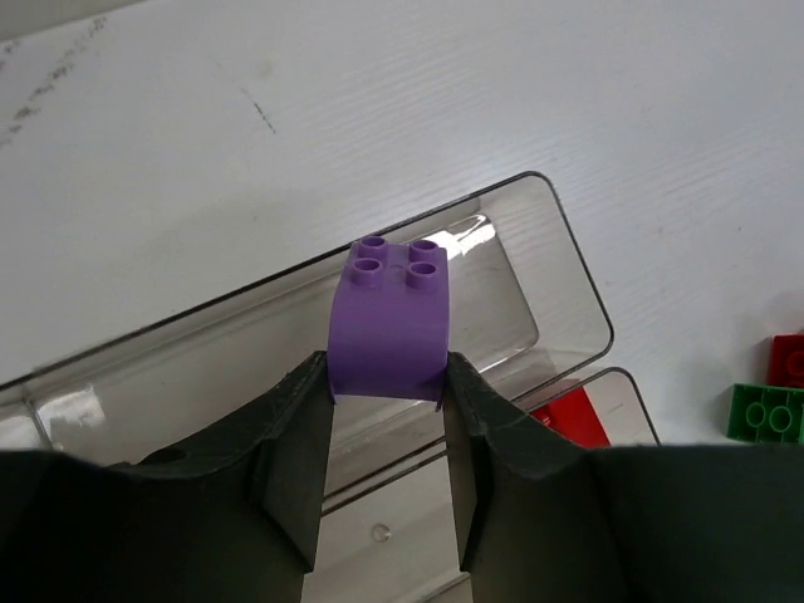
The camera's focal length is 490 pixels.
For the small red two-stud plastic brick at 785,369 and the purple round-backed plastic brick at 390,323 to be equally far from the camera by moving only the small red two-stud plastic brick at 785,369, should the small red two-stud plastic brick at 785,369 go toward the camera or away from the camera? toward the camera
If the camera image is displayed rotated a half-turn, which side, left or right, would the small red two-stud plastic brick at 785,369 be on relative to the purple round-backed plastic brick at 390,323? left
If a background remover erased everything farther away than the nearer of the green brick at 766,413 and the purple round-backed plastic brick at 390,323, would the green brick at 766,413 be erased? yes
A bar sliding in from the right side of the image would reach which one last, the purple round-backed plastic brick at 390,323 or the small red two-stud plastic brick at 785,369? the purple round-backed plastic brick
